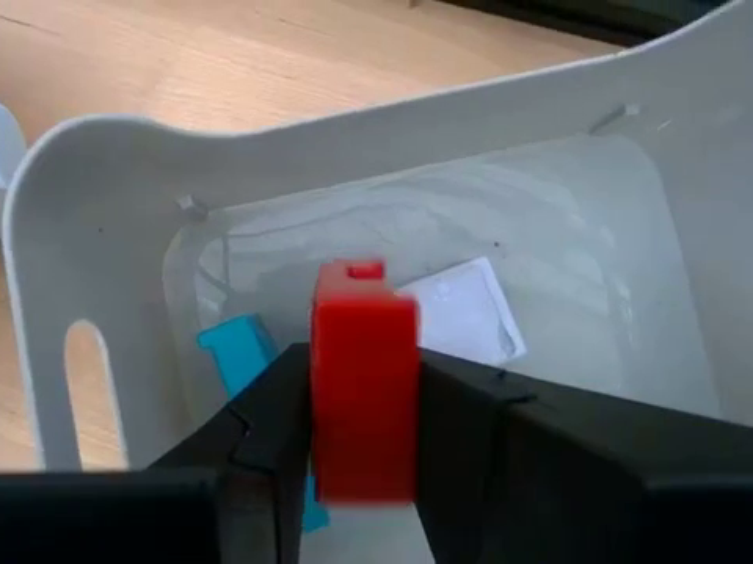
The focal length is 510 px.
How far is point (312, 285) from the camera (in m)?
0.179
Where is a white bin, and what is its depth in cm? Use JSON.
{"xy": [120, 188], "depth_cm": 13.0}
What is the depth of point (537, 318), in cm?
17.6
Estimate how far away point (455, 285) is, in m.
0.161
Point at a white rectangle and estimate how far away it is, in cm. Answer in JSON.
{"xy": [471, 310], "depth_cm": 16.1}
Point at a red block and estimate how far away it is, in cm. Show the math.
Pixel: (364, 353)
Edges: (311, 383), (418, 383)
Size in pixels = 418 − 311 = 107 px
Actual size ≈ 1.7 cm
Depth = focal length × actual size / size in pixels = 510 × 1.7 / 107 = 8.1 cm
